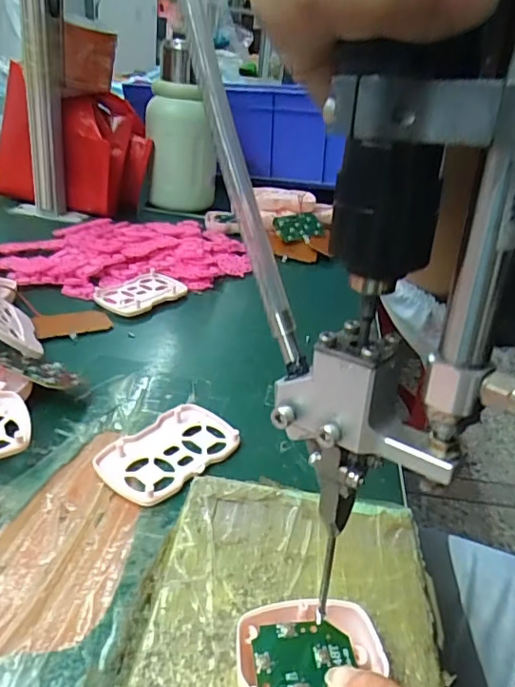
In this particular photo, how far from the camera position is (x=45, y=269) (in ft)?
1.75

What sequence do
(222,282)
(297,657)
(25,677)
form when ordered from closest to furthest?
1. (297,657)
2. (25,677)
3. (222,282)

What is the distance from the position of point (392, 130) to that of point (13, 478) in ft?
0.94

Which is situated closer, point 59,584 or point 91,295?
point 59,584

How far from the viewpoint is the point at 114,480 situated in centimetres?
31.5

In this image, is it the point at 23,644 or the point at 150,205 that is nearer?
the point at 23,644

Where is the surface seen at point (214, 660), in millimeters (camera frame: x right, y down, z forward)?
(-17, 124, 209)

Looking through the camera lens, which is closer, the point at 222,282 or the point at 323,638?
the point at 323,638

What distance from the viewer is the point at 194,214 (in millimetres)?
763

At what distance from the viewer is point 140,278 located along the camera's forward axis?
552mm

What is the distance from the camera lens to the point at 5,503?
29.2cm

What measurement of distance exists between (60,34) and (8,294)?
313mm

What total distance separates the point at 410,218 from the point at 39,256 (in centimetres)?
52.2

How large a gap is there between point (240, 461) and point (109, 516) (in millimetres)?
88

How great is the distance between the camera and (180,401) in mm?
397

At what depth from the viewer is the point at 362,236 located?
0.13 metres

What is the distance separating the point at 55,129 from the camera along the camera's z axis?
651 millimetres

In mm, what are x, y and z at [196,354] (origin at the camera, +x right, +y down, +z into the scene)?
(-51, 9, 450)

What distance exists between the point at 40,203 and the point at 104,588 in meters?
0.56

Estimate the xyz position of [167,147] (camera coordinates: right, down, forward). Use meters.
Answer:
(-0.123, -0.268, 0.735)

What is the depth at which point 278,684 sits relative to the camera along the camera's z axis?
188 mm

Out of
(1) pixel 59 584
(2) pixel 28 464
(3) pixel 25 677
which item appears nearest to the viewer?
(3) pixel 25 677

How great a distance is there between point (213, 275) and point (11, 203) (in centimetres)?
33.6
